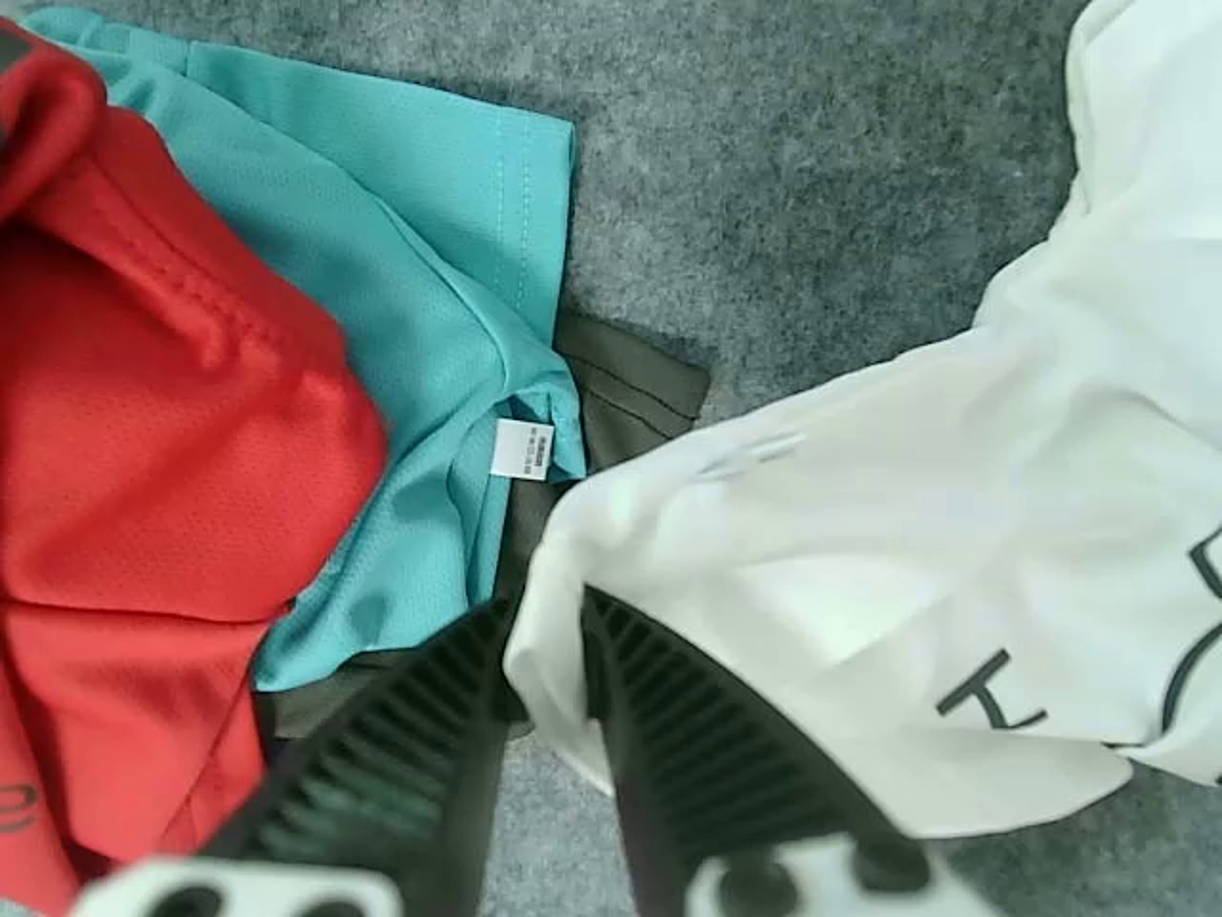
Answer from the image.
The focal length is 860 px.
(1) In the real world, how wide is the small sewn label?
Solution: 1.4 centimeters
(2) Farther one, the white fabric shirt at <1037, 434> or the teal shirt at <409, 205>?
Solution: the teal shirt
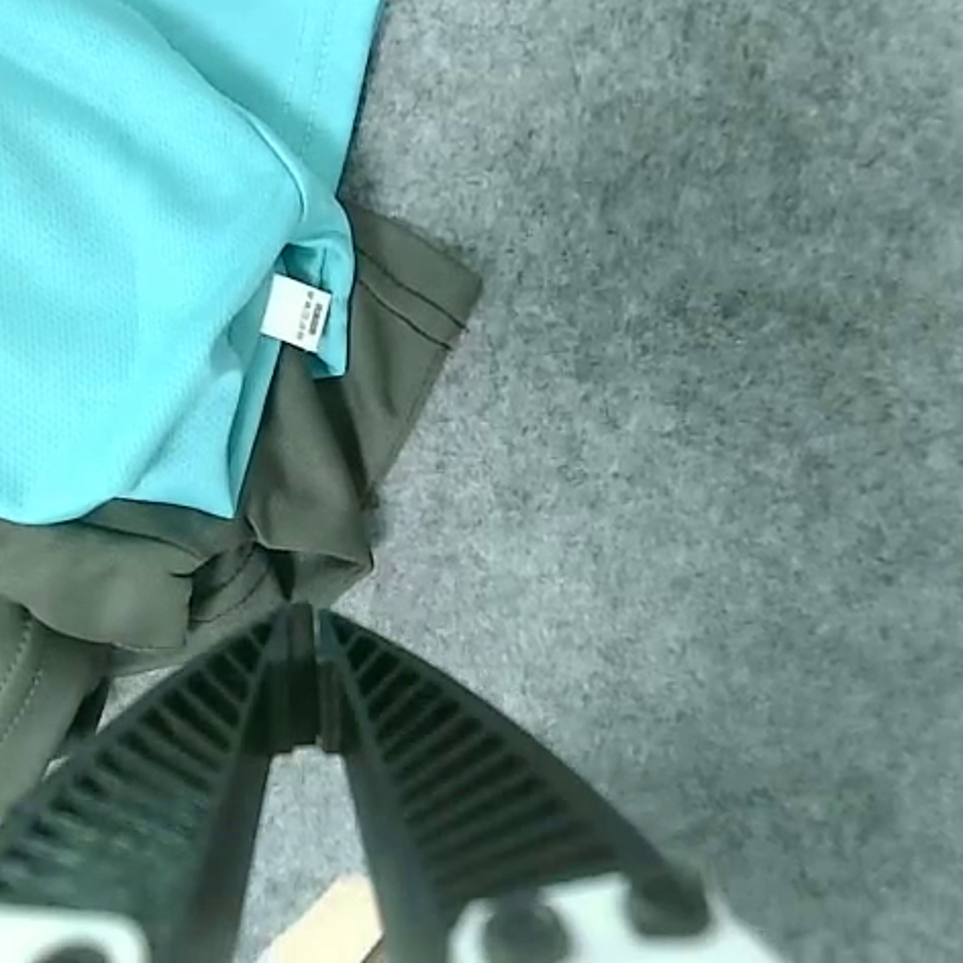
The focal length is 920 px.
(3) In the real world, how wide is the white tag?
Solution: 1.3 centimeters
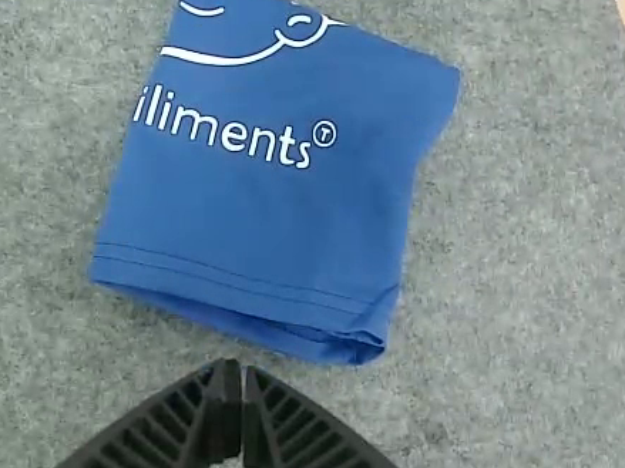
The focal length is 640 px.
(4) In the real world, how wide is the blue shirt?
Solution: 13.2 centimeters
